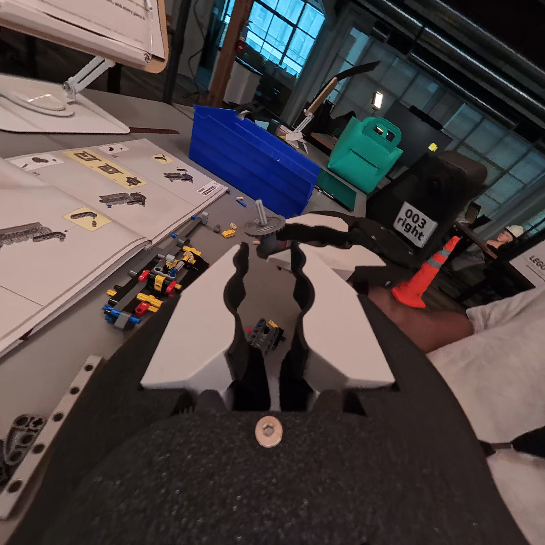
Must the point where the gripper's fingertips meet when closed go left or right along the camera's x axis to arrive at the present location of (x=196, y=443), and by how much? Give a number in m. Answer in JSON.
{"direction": "left", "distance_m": 0.016}

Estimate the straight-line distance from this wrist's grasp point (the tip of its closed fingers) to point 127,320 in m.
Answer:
0.135

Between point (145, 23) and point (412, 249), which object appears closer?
point (412, 249)

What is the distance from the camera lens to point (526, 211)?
4.780 meters

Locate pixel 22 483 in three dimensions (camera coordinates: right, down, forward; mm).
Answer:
(-134, 113, 122)

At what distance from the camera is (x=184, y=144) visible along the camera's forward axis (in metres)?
0.560

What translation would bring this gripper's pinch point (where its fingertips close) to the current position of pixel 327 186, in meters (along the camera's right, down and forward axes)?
(0.230, -0.348, 0.810)

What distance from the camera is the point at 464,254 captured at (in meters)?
3.750

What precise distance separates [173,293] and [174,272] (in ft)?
0.091

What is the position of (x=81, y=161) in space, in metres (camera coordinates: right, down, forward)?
(-0.271, -0.157, 0.324)

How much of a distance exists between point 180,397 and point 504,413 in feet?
1.039

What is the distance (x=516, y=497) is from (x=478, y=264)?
5509mm

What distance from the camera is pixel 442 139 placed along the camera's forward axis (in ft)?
16.113

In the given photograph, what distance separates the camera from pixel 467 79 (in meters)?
4.666

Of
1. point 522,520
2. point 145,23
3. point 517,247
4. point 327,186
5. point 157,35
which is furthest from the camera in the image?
point 327,186

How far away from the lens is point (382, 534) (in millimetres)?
37

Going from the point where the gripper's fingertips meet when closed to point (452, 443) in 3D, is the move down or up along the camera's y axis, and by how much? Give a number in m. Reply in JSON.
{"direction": "down", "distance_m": 0.053}

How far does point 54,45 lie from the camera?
96.13 inches

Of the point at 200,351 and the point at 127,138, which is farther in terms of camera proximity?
the point at 127,138

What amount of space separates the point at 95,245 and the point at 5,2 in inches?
10.31

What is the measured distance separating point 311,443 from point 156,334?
5.7 centimetres

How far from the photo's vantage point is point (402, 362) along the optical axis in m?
0.069

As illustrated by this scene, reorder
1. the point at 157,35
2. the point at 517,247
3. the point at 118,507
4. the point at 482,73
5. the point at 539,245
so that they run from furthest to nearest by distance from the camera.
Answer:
the point at 482,73 > the point at 517,247 > the point at 539,245 > the point at 157,35 > the point at 118,507

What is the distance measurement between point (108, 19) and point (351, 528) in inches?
21.82

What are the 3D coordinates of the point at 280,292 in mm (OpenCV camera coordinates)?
(11, 30, 343)

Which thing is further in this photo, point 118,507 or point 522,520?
point 522,520

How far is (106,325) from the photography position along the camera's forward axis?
200 mm
